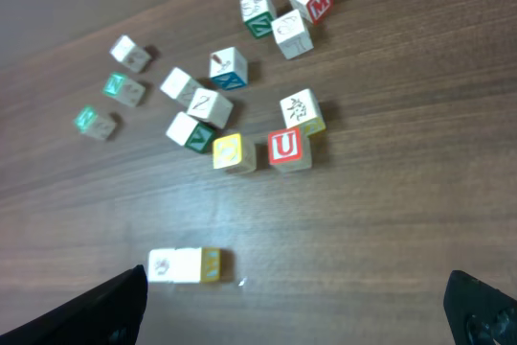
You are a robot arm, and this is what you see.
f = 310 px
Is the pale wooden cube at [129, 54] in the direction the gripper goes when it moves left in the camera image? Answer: yes
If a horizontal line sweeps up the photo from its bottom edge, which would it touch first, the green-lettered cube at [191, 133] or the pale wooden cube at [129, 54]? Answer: the green-lettered cube
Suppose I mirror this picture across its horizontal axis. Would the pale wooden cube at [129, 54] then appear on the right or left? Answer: left
